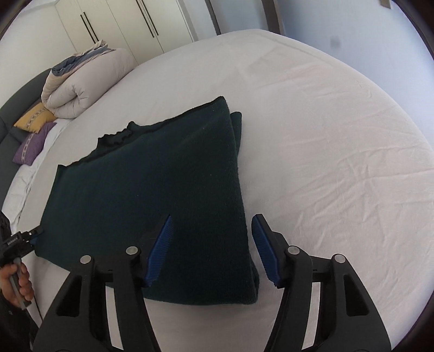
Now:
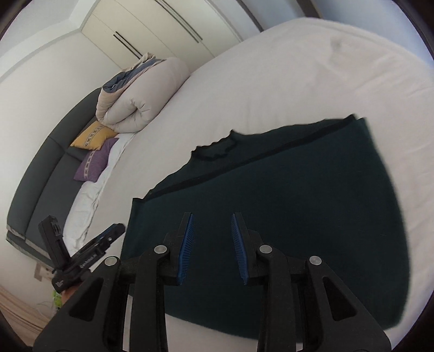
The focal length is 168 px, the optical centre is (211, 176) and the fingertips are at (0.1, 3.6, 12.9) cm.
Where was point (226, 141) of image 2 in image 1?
[126, 131]
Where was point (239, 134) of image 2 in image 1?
[136, 125]
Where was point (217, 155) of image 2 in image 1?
[116, 142]
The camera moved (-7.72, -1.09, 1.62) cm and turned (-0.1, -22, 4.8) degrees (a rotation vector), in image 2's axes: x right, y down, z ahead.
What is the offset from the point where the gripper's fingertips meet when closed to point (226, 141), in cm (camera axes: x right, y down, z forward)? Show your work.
In image 1: (126, 131)
Lens distortion: too large to triangulate
Depth by eye ≈ 33.7 cm
Right of the camera ≈ 3.0 cm
Down from the camera ≈ -7.2 cm
From the fingertips = (right, down, depth) - fingertips = (3.0, -7.2, 33.7) - (0.1, 3.6, 12.9) = (2.9, -10.8, 20.8) cm
Between the fingers? no
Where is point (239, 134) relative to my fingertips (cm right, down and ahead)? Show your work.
In image 1: (136, 125)
Lens distortion: too large to triangulate
Depth by eye ≈ 32.0 cm
Right of the camera ≈ 5.4 cm
Down from the camera ≈ -8.2 cm
From the fingertips = (right, down, depth) - fingertips = (5.4, -8.2, 32.0) - (0.1, 3.6, 12.9) = (5.3, -11.8, 19.1) cm
Between the fingers? no
